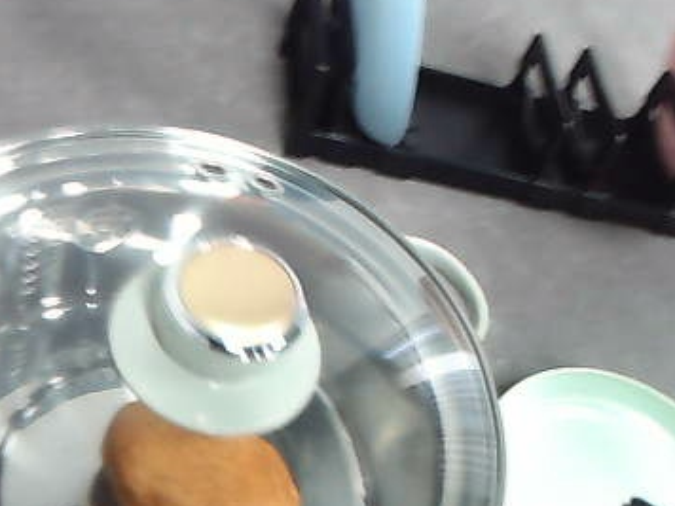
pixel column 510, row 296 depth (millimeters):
605
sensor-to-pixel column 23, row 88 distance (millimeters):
575
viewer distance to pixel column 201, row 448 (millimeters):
339
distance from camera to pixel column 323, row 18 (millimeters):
602
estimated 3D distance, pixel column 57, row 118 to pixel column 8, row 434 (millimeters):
250
